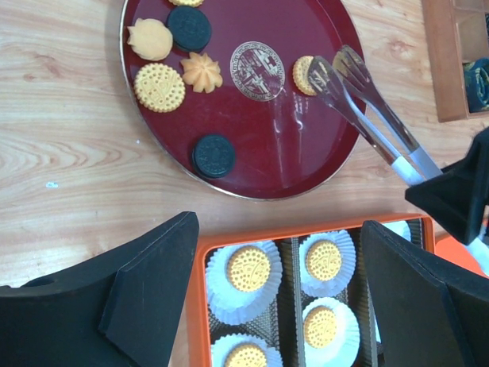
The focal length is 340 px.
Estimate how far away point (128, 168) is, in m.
0.331
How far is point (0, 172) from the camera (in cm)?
28.2
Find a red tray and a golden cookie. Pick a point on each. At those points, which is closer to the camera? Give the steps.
Red tray: pixel (293, 138), depth ≈ 42.1 cm
Golden cookie: pixel (159, 85), depth ≈ 33.5 cm
Comparison: 33.5 < 42.1
Answer: golden cookie
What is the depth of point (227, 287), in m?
0.364
